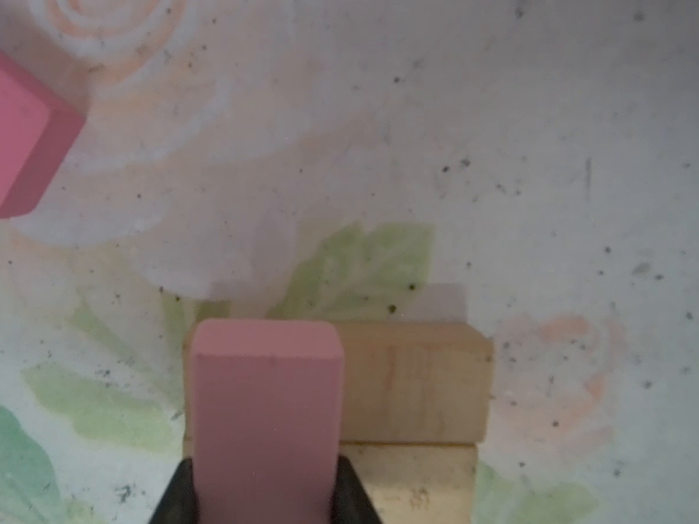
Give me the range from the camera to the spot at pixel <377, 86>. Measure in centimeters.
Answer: 9.9 centimeters
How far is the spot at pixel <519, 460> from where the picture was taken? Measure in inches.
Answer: 5.1 inches
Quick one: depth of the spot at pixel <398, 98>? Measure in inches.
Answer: 4.0 inches
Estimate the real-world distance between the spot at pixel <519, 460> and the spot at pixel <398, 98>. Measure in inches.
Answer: 4.0 inches
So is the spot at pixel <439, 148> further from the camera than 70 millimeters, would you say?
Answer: yep
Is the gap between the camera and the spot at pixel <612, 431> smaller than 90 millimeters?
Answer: nope
